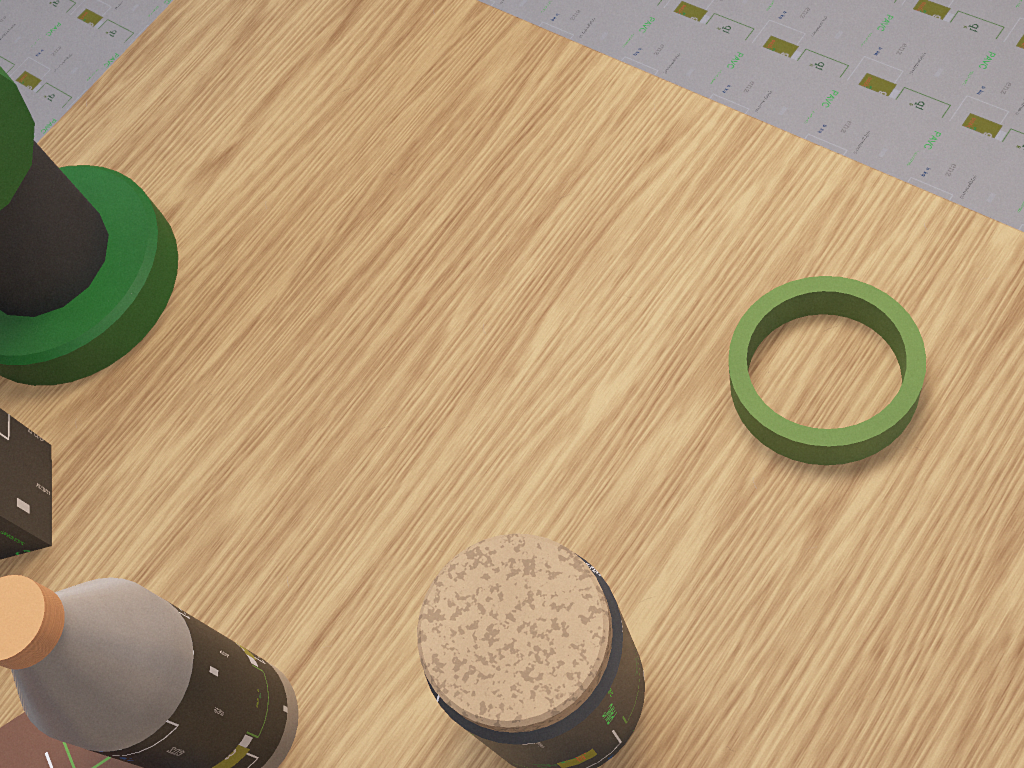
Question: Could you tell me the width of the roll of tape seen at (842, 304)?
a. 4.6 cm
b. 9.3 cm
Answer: b

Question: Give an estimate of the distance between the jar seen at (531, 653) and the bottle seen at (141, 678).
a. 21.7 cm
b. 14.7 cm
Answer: b

